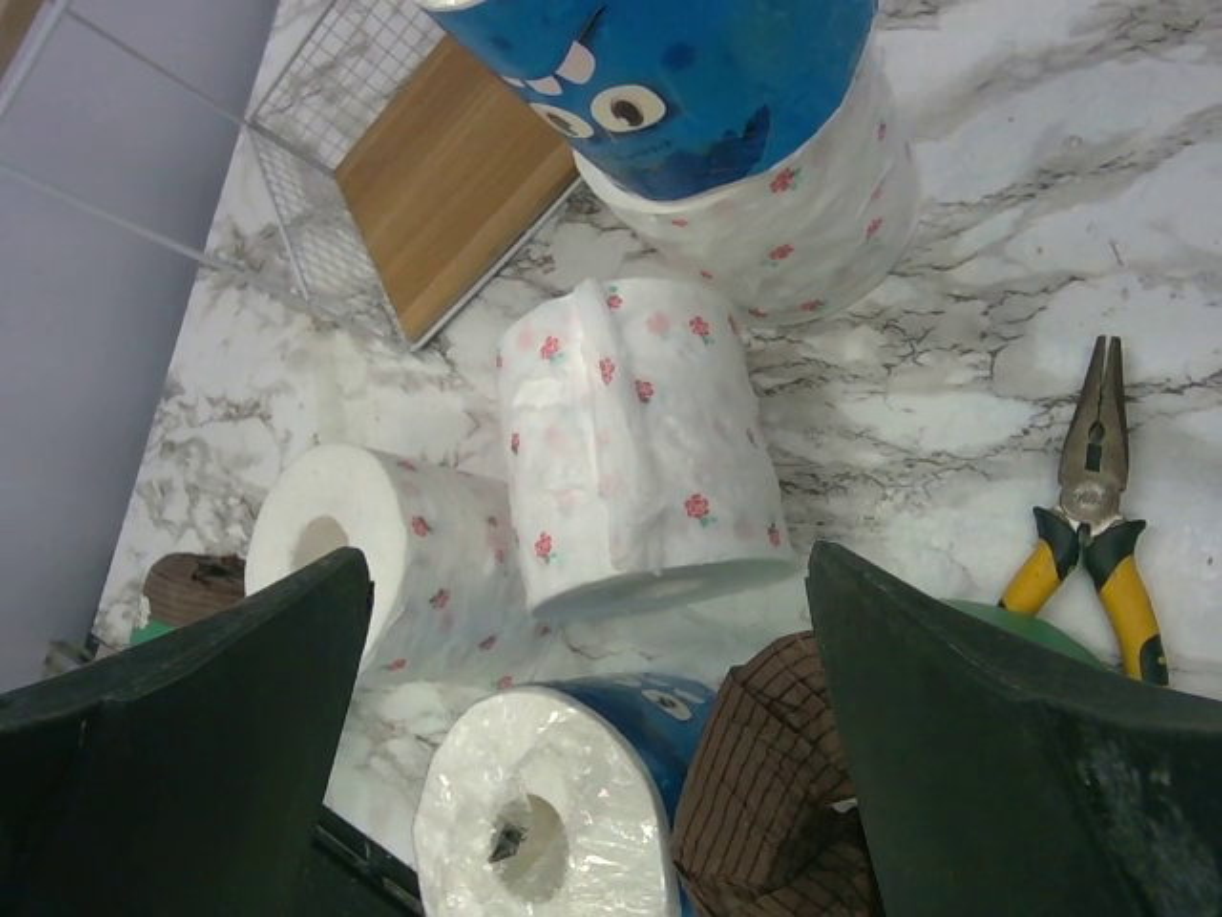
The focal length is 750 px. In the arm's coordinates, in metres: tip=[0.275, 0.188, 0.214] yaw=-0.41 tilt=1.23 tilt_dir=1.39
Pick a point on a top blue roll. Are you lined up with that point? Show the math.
Top blue roll: pixel (684, 96)
Going straight down, the gripper lands at: (863, 622)
Error right in the picture ≈ 0.012 m (measured parallel to the ground, though from here the point appears left of the landing spot)
Error up in the picture ≈ 0.131 m
Picture right, in the arm's axes = (cos(yaw), sin(yaw)) = (cos(-0.41), sin(-0.41)) = (0.917, -0.399)
Picture up, in the arm's axes = (-sin(yaw), cos(yaw)) = (0.399, 0.917)
Move = error right · picture right + error up · picture up = 0.012 · (0.917, -0.399) + 0.131 · (0.399, 0.917) = (0.063, 0.115) m
New position = tip + move = (0.275, 0.188) + (0.063, 0.115) = (0.338, 0.303) m
Distance to move = √(0.063² + 0.115²) = 0.131 m
Lined up (within 0.02 m)? 0.131 ≥ 0.02, so no
